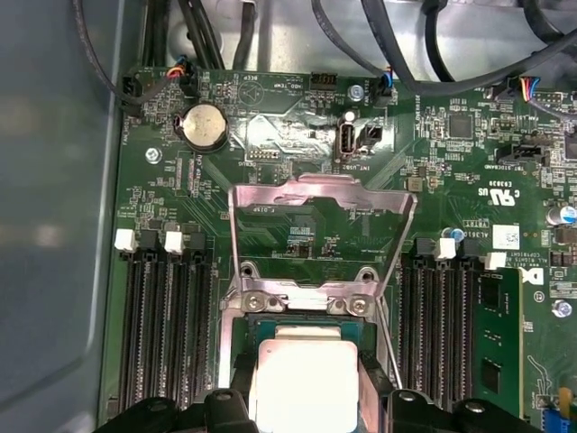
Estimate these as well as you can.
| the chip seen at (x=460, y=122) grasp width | 0.4 inches. |
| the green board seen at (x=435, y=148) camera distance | 6.8 inches. |
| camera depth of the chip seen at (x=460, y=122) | 6.8 inches. |
